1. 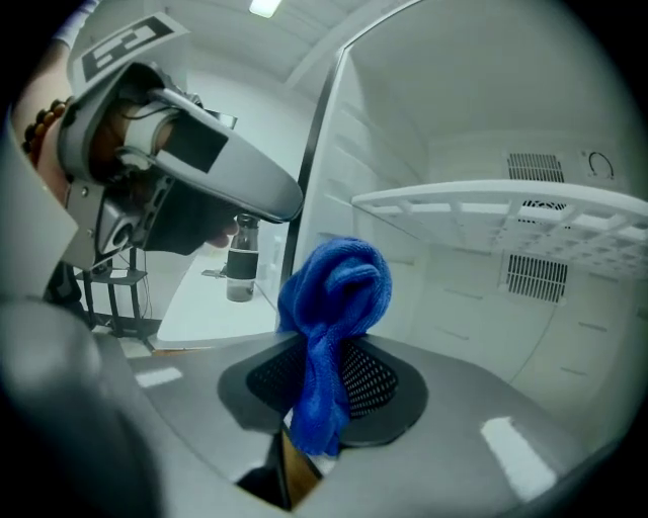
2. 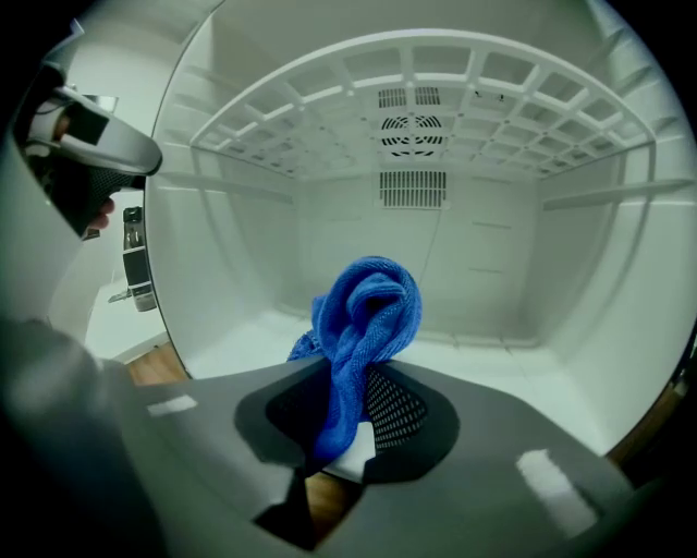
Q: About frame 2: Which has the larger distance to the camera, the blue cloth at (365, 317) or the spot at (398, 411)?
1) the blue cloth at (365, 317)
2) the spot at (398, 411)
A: 1
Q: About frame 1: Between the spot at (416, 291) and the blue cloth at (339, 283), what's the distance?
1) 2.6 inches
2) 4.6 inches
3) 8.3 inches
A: 3
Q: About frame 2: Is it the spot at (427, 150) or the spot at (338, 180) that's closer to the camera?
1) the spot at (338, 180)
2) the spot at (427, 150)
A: 2
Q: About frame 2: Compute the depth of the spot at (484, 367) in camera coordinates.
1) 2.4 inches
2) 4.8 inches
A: 2
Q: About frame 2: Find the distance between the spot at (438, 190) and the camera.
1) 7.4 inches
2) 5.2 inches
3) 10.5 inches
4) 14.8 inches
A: 1
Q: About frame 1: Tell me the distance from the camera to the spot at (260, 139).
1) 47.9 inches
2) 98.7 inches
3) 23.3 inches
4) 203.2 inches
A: 1
